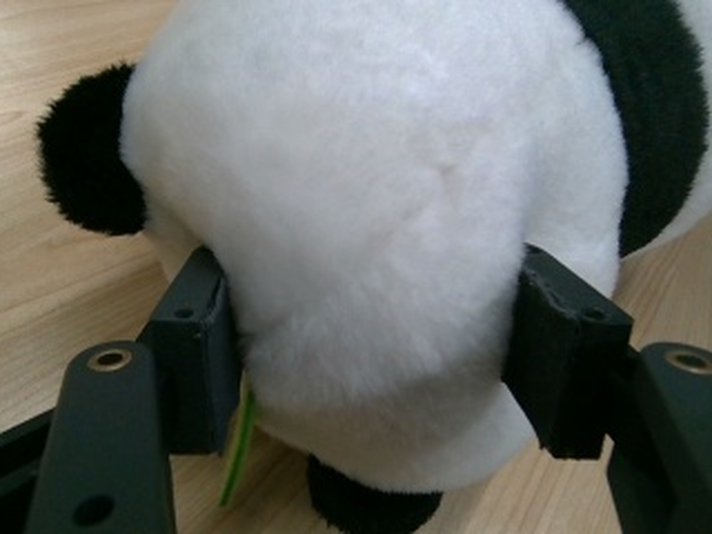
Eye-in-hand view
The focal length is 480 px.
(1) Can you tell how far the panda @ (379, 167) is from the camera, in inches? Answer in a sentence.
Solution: The camera sees the panda @ (379, 167) at a depth of 3.1 inches.
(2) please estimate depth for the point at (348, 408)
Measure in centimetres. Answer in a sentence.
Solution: From the viewpoint of this photo, the point at (348, 408) is 8.5 centimetres away.
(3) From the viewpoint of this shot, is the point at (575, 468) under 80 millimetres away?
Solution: No
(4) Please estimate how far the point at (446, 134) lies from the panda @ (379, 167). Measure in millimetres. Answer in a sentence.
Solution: The Euclidean distance from the point at (446, 134) to the panda @ (379, 167) measures 13 millimetres.
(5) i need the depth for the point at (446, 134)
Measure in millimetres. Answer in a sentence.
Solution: The camera sees the point at (446, 134) at a depth of 81 millimetres.
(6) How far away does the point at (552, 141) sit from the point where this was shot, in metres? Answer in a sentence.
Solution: The point at (552, 141) sits 0.103 metres from the camera.
